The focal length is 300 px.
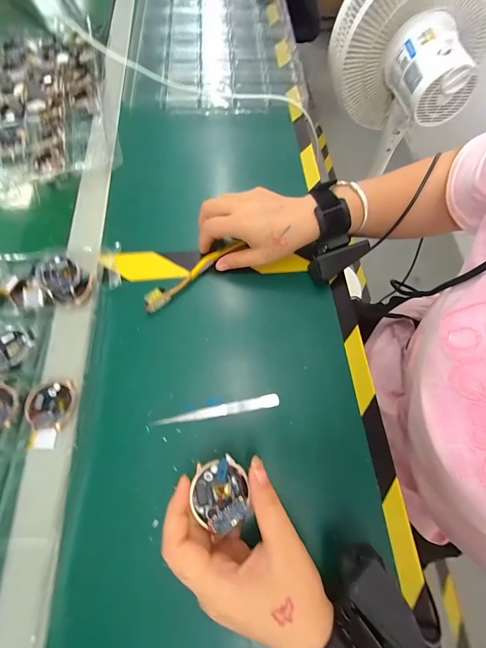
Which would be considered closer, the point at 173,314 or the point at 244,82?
the point at 173,314

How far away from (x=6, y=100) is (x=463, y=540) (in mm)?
835

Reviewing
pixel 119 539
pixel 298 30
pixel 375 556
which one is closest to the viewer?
pixel 375 556

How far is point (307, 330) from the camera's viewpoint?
1.218 ft

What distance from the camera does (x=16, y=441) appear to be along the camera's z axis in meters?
0.277

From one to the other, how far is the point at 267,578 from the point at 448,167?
42.6 cm

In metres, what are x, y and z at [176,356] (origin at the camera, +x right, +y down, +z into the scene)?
(-0.079, 0.038, 0.355)

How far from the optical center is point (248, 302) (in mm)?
372

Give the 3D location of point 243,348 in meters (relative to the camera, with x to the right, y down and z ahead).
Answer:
(0.001, 0.031, 0.373)

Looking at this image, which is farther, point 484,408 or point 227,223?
point 227,223

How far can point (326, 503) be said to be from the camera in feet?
0.942

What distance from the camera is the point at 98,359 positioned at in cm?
32.0

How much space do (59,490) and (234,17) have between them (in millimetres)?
844

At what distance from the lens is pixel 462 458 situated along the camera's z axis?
0.216 meters

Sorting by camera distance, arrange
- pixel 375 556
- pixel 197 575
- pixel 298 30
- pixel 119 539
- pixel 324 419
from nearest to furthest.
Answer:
pixel 197 575 → pixel 375 556 → pixel 119 539 → pixel 324 419 → pixel 298 30

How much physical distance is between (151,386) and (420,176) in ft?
1.272

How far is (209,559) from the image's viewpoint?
0.625ft

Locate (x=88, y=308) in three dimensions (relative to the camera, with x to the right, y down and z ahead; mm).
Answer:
(-171, -17, 331)

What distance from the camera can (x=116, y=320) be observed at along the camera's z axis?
0.339 metres

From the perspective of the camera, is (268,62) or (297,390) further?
(268,62)

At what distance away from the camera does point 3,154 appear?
43.7 cm

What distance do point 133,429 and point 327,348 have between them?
0.777ft

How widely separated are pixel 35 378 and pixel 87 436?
0.263ft
